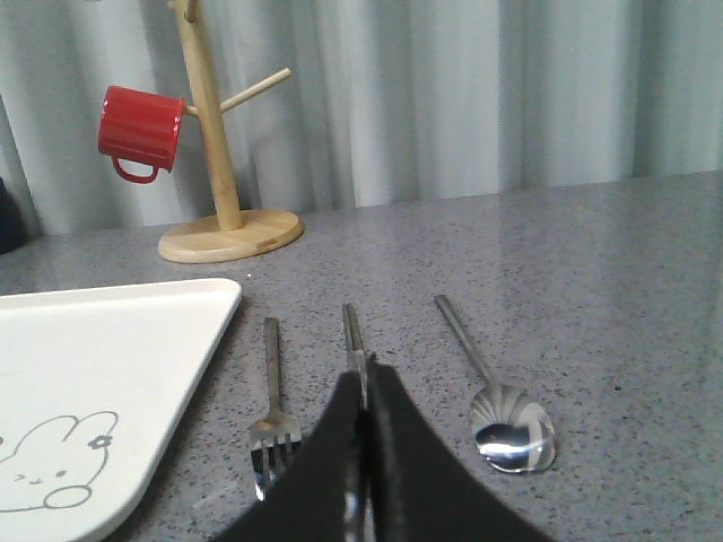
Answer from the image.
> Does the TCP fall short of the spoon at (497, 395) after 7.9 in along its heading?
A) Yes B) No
B
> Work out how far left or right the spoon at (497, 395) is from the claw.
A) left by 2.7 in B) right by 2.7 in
B
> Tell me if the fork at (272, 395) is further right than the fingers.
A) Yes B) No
B
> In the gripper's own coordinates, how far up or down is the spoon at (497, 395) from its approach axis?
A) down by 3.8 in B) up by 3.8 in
A
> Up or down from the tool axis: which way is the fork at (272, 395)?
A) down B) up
A
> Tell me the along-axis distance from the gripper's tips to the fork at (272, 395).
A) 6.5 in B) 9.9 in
A
